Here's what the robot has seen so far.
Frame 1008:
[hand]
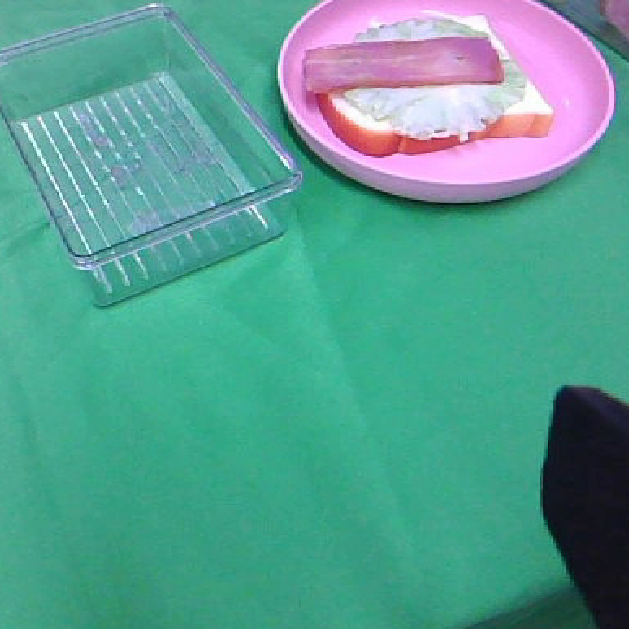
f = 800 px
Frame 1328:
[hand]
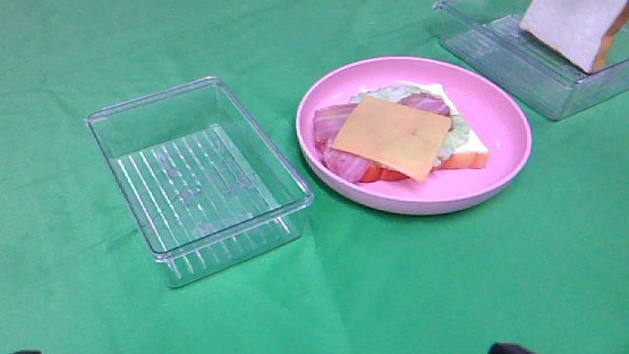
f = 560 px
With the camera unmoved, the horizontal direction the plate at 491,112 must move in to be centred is left.
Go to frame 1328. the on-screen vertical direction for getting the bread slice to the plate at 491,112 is down
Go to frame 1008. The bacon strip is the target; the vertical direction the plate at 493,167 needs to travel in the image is up.
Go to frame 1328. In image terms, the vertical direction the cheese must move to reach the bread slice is up.
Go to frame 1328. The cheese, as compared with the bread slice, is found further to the left in the image.
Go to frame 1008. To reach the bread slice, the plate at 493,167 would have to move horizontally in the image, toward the left.
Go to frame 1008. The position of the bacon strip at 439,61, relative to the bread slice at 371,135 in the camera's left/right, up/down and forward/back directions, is 4.7 cm right, 5.1 cm up and 2.1 cm forward.
